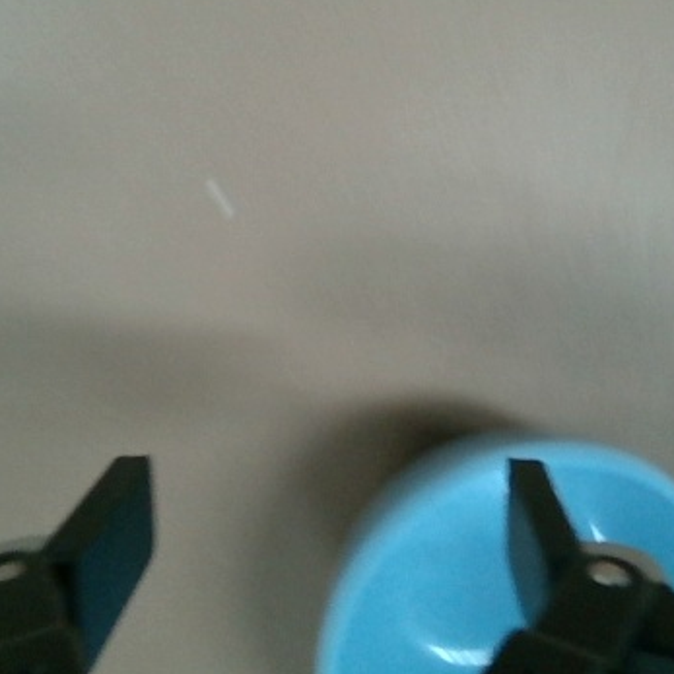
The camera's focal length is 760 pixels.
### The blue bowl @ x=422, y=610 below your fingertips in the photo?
Yes.

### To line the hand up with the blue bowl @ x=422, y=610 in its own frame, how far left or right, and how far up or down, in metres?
It's 0.026 m right and 0.067 m down.

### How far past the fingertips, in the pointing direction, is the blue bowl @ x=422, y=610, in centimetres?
Approx. 7.3 cm.

